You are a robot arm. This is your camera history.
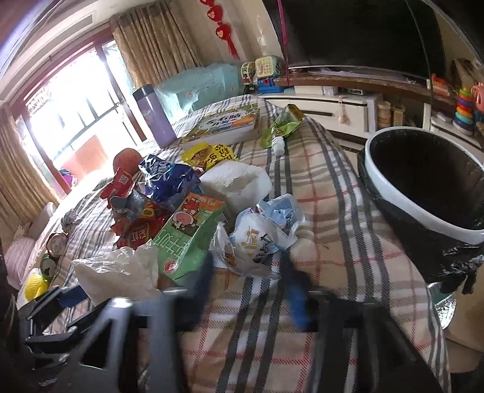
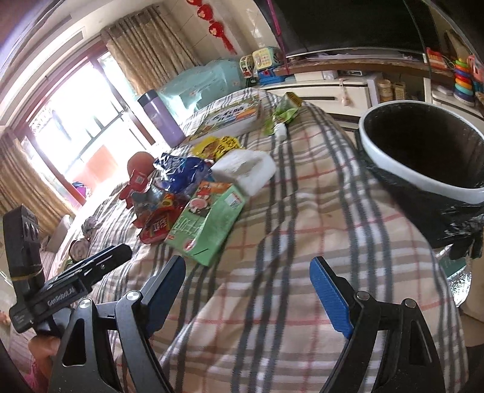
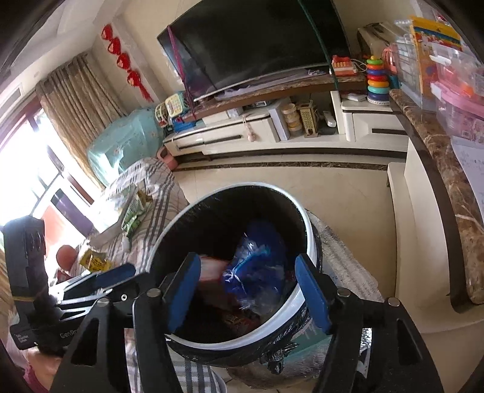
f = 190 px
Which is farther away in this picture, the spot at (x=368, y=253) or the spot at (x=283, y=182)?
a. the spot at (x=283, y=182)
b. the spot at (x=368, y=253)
a.
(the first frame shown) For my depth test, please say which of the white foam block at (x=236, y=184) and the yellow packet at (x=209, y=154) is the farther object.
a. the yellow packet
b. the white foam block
a.
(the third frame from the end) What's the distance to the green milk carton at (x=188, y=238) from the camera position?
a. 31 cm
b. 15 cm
b.
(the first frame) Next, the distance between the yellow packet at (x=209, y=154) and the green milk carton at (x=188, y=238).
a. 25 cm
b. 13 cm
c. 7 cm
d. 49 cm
b.
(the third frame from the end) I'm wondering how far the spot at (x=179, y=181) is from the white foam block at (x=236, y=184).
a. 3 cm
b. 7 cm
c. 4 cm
b.
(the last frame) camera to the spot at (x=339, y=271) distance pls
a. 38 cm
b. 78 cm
a.
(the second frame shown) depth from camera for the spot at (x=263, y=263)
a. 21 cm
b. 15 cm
b.
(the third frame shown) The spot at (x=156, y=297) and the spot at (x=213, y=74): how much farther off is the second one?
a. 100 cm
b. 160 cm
a.
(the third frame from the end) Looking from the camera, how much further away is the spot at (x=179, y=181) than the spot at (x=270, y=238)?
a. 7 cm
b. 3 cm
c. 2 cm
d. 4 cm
a.
